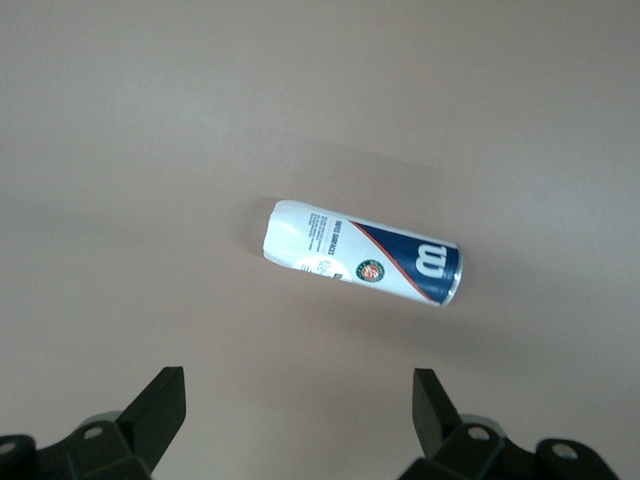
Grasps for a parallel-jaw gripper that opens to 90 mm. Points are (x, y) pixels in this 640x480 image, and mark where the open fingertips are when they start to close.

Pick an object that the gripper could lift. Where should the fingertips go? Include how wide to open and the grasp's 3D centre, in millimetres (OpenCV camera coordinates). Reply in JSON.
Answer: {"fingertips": [[350, 287], [371, 212]], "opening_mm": 90, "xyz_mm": [43, 7, 442]}

